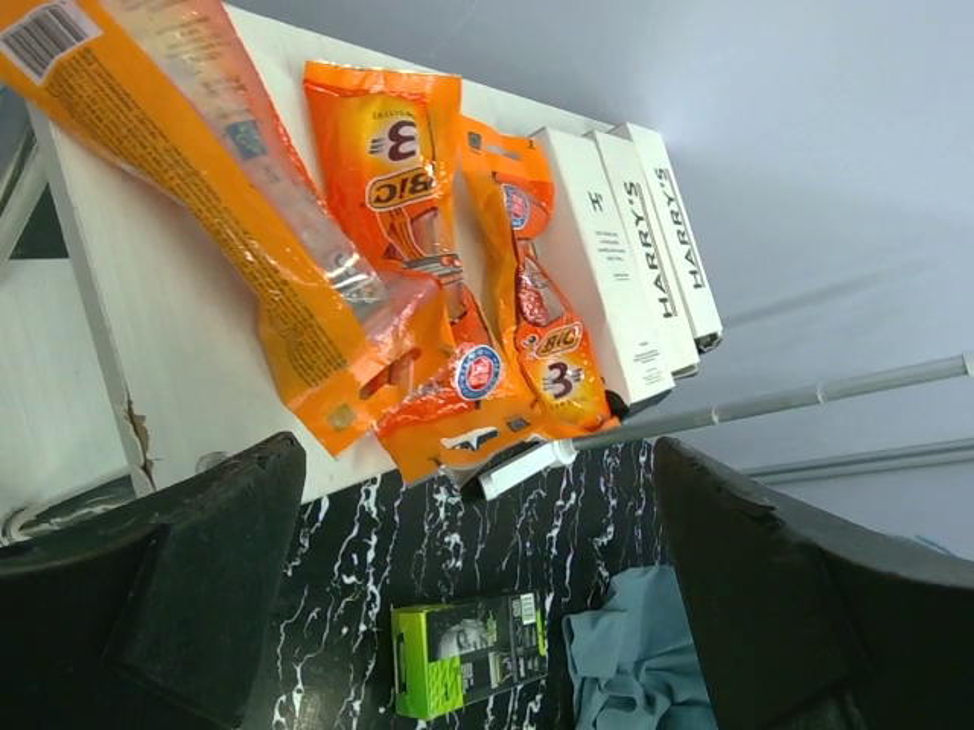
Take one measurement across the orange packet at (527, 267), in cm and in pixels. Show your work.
Actual size ≈ 16.4 cm
Opposite edges: (492, 129), (572, 437)
Size in pixels = sqrt((572 - 492)^2 + (437 - 129)^2) = 318 px
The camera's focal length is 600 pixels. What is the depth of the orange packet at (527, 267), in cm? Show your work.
Depth = focal length * actual size / size in pixels = 600 * 16.4 / 318 = 30.9 cm
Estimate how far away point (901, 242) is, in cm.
61.4
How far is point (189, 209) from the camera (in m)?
0.182
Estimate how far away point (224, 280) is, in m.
0.206
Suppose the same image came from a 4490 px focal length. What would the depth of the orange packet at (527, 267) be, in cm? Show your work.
Depth = focal length * actual size / size in pixels = 4490 * 16.4 / 318 = 231.6 cm
